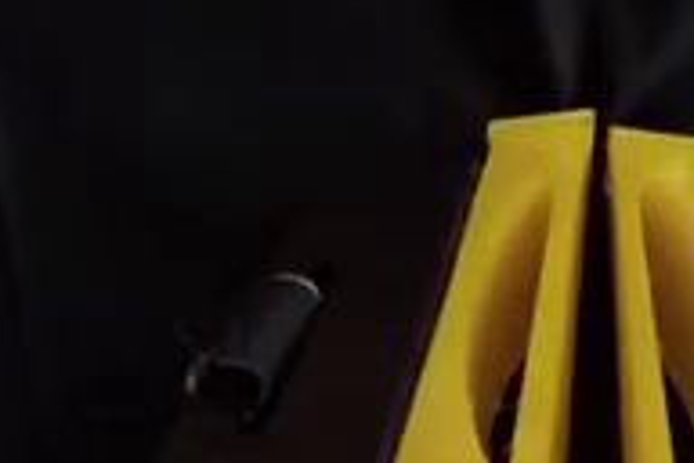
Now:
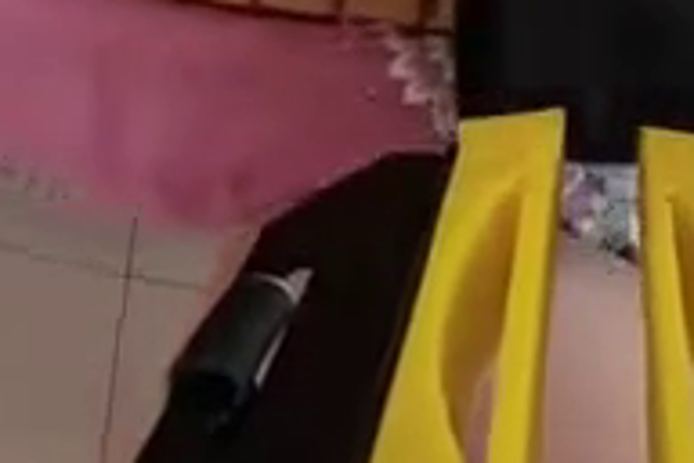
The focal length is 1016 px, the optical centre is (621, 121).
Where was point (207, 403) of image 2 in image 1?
on the gripper
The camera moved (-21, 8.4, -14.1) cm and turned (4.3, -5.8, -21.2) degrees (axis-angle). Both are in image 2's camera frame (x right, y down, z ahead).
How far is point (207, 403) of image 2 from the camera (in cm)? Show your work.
In image 1: it moves with the camera, so can't triangulate
Estimated depth: about 8.2 cm
